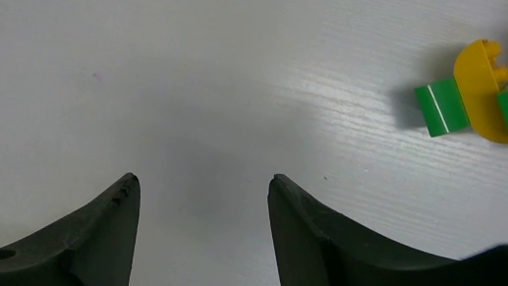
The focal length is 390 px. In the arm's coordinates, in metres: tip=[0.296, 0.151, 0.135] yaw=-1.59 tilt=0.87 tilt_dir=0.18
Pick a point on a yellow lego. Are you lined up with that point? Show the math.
Yellow lego: at (479, 78)
Spot straight below the gripper: (251, 154)
Gap right in the image: about 0.139 m
Gap up in the image: about 0.048 m
Image right, in the arm's axes = (cos(yaw), sin(yaw)) = (cos(-1.59), sin(-1.59)) = (-0.019, -1.000)
Image up, in the arm's axes = (-sin(yaw), cos(yaw)) = (1.000, -0.019)
Move = gap right * image right + gap up * image up = 0.139 * (-0.019, -1.000) + 0.048 * (1.000, -0.019) = (0.045, -0.140) m
Target = tip + move = (0.296, 0.151) + (0.045, -0.140) = (0.341, 0.011) m
Distance to move = sqrt(0.045^2 + (-0.140)^2) = 0.147 m
Lined up (within 0.02 m)? 0.147 >= 0.02, so no
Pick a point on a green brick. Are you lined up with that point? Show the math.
Green brick: at (437, 97)
Spot straight below the gripper: (251, 154)
Gap right in the image: about 0.117 m
Gap up in the image: about 0.037 m
Image right, in the arm's axes = (cos(yaw), sin(yaw)) = (cos(-1.59), sin(-1.59)) = (-0.019, -1.000)
Image up, in the arm's axes = (-sin(yaw), cos(yaw)) = (1.000, -0.019)
Move = gap right * image right + gap up * image up = 0.117 * (-0.019, -1.000) + 0.037 * (1.000, -0.019) = (0.035, -0.118) m
Target = tip + move = (0.296, 0.151) + (0.035, -0.118) = (0.331, 0.033) m
Distance to move = sqrt(0.035^2 + (-0.118)^2) = 0.123 m
Lined up (within 0.02 m)? 0.123 >= 0.02, so no
